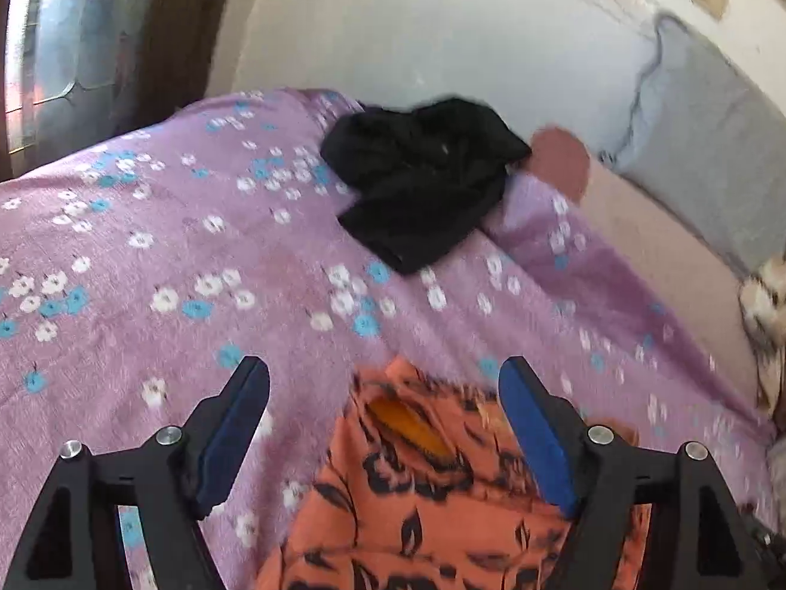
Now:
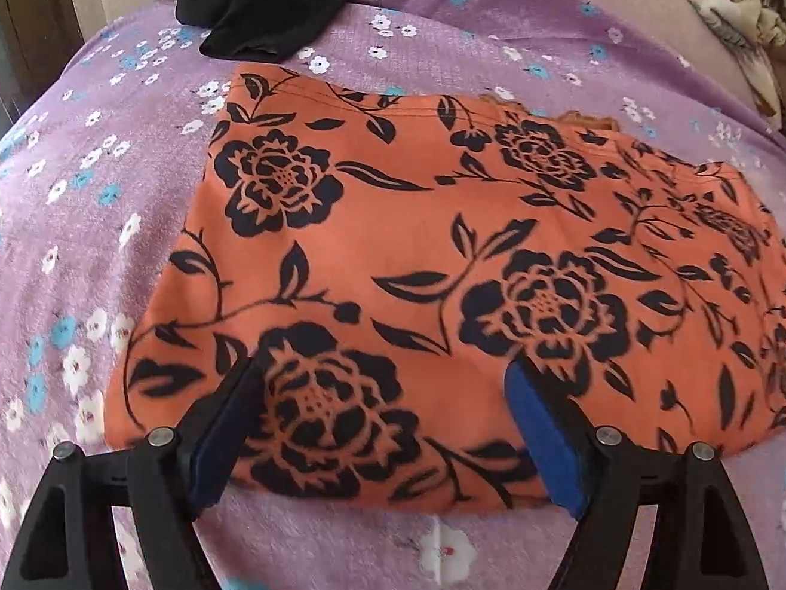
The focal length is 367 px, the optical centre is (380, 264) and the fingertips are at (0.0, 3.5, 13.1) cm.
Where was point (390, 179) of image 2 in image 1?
[483, 482]
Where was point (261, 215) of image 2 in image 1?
[394, 481]
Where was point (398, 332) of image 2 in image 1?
out of view
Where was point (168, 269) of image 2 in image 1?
[314, 496]
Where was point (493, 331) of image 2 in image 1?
out of view
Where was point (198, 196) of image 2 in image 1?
[341, 437]
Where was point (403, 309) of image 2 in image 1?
[481, 575]
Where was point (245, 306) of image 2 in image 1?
[377, 549]
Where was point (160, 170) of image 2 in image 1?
[288, 363]
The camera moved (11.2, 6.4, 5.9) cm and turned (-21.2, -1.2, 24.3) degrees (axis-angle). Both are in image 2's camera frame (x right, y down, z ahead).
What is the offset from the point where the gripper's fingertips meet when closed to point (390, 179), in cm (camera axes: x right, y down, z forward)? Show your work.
Same point in image 1: (483, 482)
Lens distortion: too large to triangulate
Depth ~ 18.6 cm
Right of the camera = (x - centre x) * depth / focal length = (390 - 380) * 18.6 / 367 = 0.5 cm
Down from the camera = (y - centre y) * depth / focal length = (179 - 264) * 18.6 / 367 = -4.3 cm
From the fingertips = (right, down, depth) - fingertips = (0.5, -4.3, 18.6) - (0.0, 3.5, 13.1) = (0.5, -7.8, 5.5) cm
Would the fingertips close on that exact spot? no
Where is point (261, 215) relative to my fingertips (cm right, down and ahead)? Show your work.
Same point in image 1: (394, 481)
Lens distortion: too large to triangulate
Depth ~ 17.2 cm
Right of the camera ~ -5.9 cm
Down from the camera ~ -2.4 cm
From the fingertips = (right, down, depth) - fingertips = (-5.9, -2.4, 17.2) - (0.0, 3.5, 13.1) = (-5.9, -5.9, 4.1) cm
Would the fingertips close on that exact spot? no
